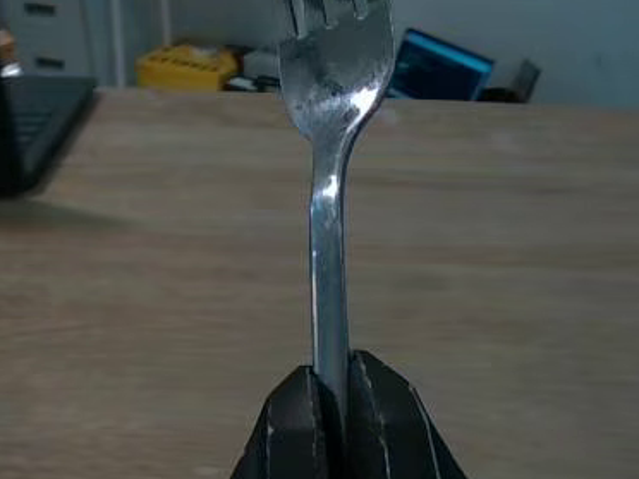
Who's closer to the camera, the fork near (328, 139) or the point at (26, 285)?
the fork near (328, 139)
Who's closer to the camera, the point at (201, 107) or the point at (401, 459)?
the point at (401, 459)
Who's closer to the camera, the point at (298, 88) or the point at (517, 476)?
the point at (298, 88)
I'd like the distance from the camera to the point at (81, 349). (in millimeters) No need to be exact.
306 mm
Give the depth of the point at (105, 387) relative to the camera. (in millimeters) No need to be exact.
286 mm
